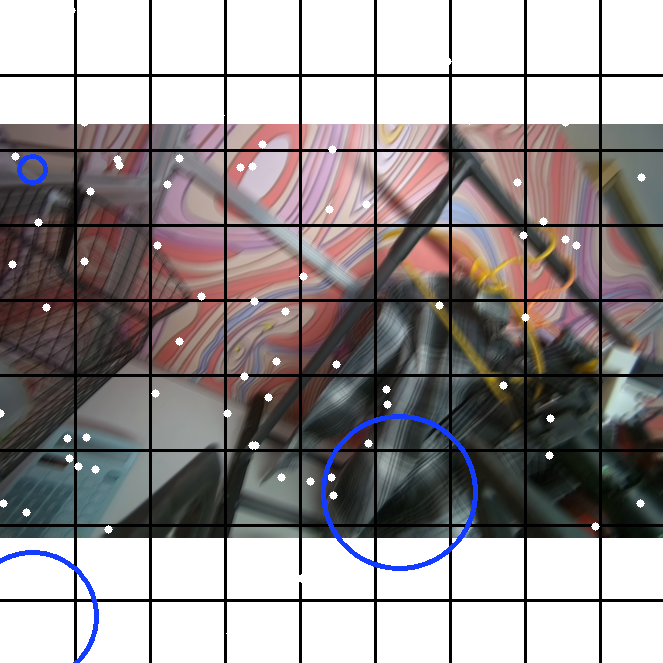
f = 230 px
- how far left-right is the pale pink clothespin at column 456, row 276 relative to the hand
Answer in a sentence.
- Laterally, the pale pink clothespin at column 456, row 276 lies away from the gripper tips by 8.6 inches right.
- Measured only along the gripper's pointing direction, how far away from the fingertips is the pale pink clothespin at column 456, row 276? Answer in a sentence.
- The pale pink clothespin at column 456, row 276 lies ahead of the gripper tips, along the gripper axis, by 13.4 inches.
